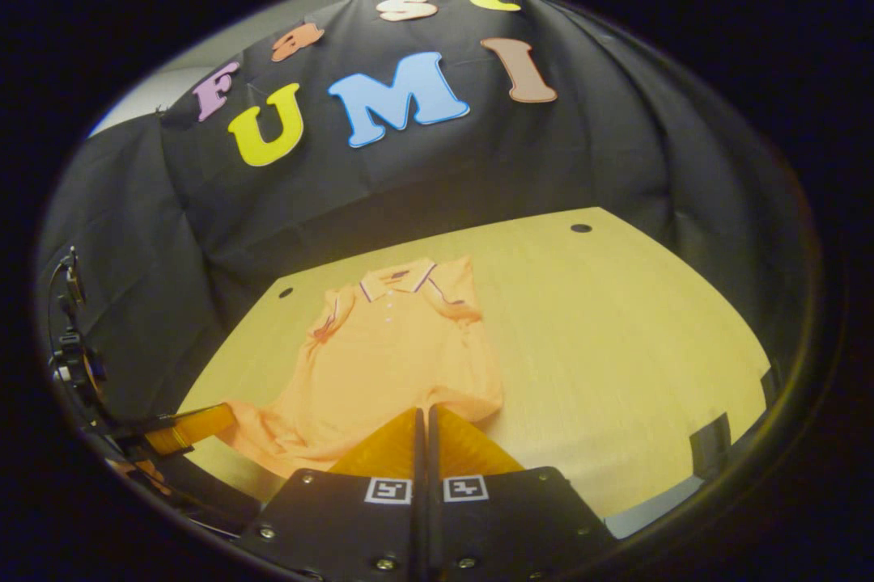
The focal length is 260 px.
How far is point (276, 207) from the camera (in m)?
0.671
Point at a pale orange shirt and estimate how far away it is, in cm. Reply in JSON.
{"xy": [395, 356], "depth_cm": 35.8}
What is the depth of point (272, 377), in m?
0.379
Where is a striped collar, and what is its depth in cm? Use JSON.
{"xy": [402, 277], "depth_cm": 53.1}
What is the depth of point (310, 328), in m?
0.457
